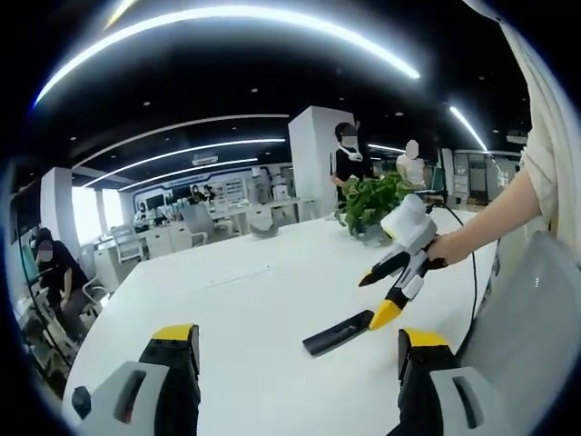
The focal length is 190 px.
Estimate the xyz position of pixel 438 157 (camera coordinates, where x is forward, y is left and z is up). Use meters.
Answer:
(1.377, -1.329, 0.741)

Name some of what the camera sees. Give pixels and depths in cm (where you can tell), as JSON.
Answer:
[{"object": "potted plant", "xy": [373, 201], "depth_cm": 75.8}, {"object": "long black remote", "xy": [339, 332], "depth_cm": 30.2}, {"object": "black cable", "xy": [475, 275]}, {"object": "white table", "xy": [254, 301], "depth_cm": 45.7}]

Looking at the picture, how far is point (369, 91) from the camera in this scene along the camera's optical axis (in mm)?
2390

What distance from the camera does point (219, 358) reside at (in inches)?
10.66

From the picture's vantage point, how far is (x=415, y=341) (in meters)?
0.080

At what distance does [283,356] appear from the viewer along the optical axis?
0.907ft

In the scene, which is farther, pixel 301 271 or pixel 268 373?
pixel 301 271

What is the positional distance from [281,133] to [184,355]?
4.627m

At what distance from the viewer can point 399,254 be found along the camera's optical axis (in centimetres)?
29.6

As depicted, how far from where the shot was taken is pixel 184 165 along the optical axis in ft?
13.226

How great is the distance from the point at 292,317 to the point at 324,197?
2808 millimetres

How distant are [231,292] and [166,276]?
39.4cm

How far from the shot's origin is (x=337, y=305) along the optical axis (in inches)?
15.76

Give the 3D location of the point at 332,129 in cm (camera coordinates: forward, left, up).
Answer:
(287.9, -54.8, 179.1)

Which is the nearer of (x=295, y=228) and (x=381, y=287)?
(x=381, y=287)

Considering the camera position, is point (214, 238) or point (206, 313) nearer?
point (206, 313)

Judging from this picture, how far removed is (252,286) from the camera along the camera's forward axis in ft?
1.749

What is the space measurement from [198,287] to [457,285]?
30.02 inches
